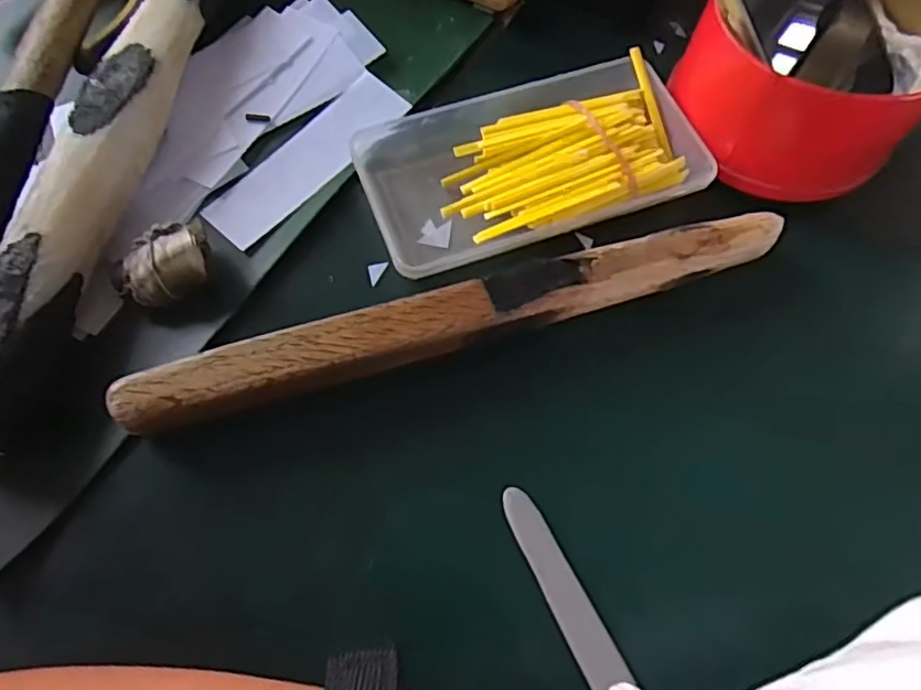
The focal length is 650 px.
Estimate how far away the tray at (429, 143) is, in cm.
29.9
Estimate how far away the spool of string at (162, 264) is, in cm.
27.6
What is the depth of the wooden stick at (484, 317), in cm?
26.3
